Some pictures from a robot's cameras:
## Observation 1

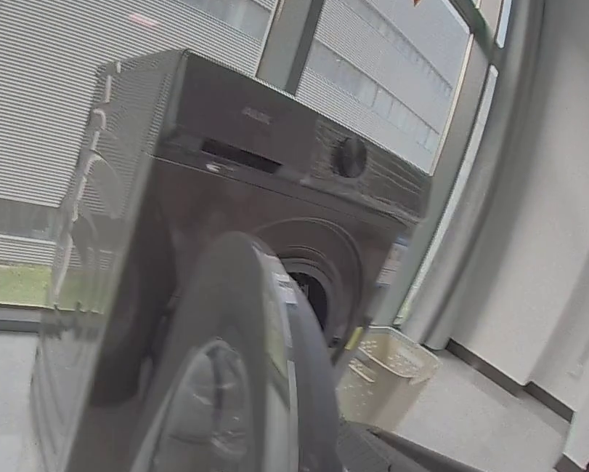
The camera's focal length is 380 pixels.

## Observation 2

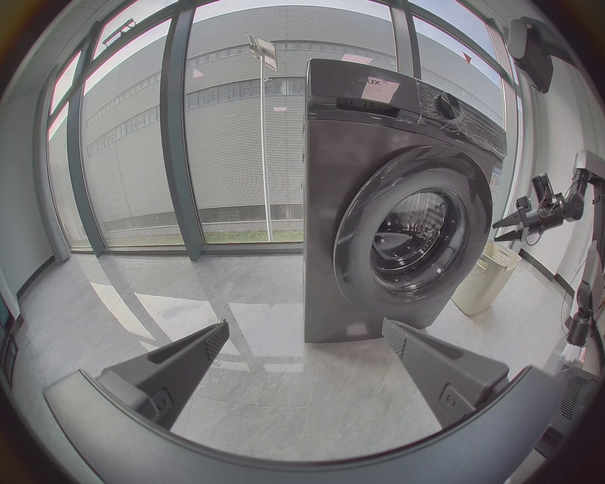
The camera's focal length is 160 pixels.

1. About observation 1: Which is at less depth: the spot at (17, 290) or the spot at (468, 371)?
Closer: the spot at (17, 290)
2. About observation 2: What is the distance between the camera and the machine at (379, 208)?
Its depth is about 31.4 cm.
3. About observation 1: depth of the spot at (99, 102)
Maybe 56.6 cm.
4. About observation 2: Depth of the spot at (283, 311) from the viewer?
Its depth is about 73.2 cm.
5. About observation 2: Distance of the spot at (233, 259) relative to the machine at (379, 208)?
My estimate is 104.8 cm.
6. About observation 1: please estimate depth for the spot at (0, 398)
The spot at (0, 398) sits about 68.5 cm away.
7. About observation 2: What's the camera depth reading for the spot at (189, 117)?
Estimated at 75.6 cm.
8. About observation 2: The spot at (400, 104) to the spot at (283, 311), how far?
I'd say 82.0 cm.
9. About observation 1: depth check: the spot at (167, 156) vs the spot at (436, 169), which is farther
Looks like the spot at (436, 169).
